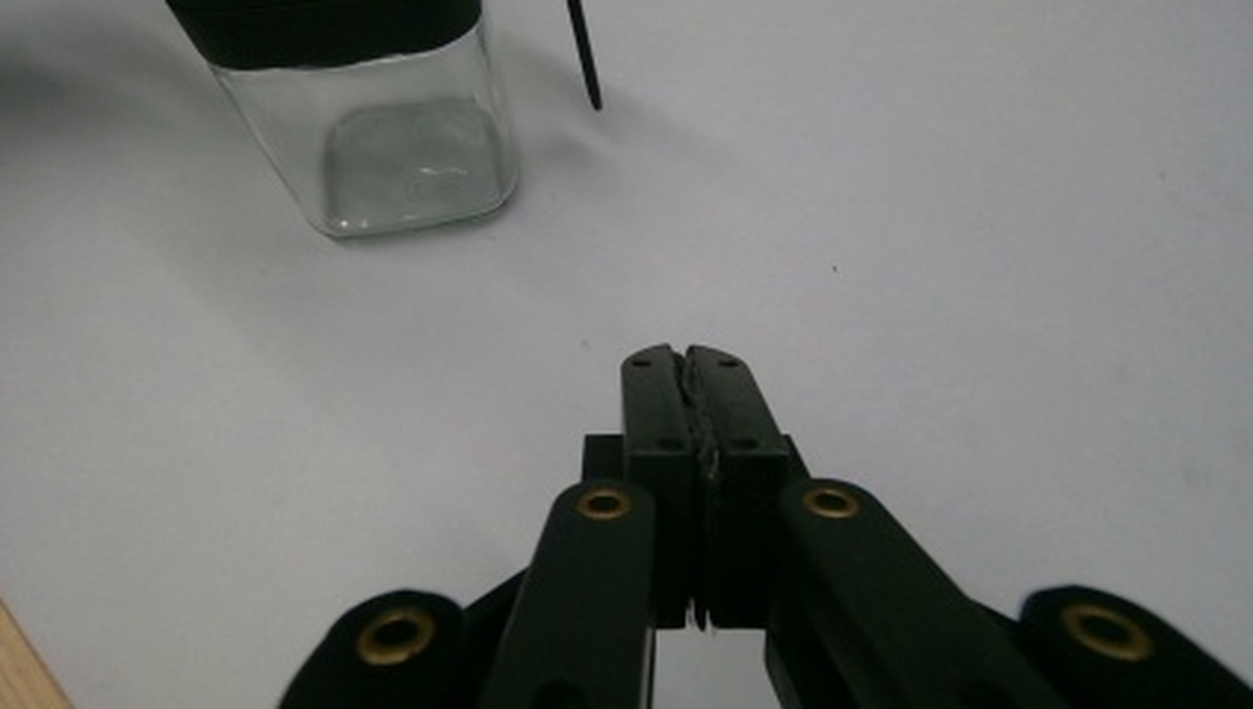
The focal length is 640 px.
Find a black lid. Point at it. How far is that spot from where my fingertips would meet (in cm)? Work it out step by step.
Where the fingertips would meet: pixel (676, 391), depth ≈ 11.2 cm
Black lid: pixel (249, 33), depth ≈ 14.8 cm
Forward = object depth - fingertip depth = 14.8 - 11.2 = 3.6 cm
Right of the fingertips ≈ -9.6 cm
Down from the fingertips ≈ -8.1 cm
Straight-line distance = sqrt(forward^2 + right^2 + down^2) = sqrt(3.6^2 + (-9.6)^2 + (-8.1)^2) = 13.1 cm
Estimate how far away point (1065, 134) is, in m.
0.25
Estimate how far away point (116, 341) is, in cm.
19.7
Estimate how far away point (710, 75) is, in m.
0.26
